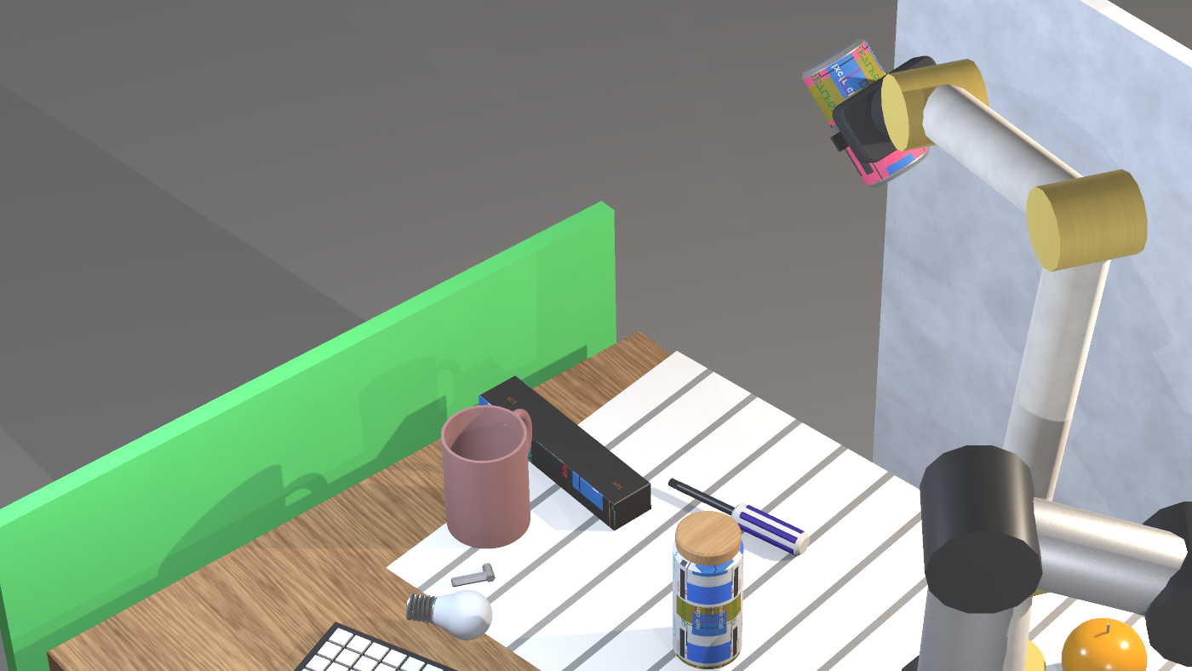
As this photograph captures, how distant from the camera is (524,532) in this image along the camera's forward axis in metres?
2.962

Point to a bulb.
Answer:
(453, 612)

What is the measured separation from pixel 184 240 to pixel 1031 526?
234.3 centimetres

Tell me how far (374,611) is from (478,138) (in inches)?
72.56

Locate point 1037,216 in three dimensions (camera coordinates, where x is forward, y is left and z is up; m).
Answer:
(2.361, -0.331, 0.089)

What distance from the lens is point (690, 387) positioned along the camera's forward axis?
3.118 meters

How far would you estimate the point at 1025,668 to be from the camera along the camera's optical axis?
9.098 ft

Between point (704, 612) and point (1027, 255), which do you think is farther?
point (1027, 255)

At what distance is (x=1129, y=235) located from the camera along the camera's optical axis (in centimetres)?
234.1

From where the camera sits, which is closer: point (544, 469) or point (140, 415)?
point (544, 469)

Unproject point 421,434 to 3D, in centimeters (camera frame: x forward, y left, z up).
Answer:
(313.0, 17.4, -9.9)

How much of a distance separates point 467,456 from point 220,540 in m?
0.256

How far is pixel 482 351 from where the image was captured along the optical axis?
3125mm

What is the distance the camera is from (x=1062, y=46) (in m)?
3.027

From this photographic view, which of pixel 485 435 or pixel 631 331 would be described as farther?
pixel 631 331

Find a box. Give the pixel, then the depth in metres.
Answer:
(575,457), 2.992 metres

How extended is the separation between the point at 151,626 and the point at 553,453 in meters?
0.415

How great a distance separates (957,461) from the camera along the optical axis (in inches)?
93.33

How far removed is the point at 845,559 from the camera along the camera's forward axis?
293.1cm
